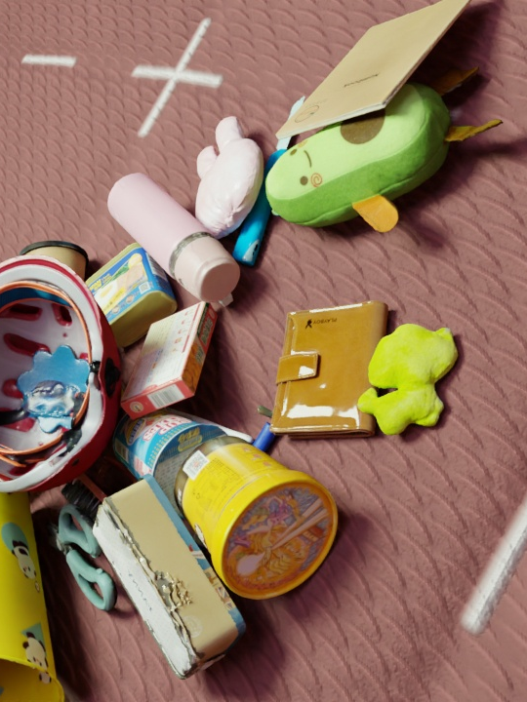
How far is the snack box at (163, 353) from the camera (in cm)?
95.0
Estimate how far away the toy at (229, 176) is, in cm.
103.1
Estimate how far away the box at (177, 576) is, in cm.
81.3
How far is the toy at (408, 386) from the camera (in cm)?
79.2
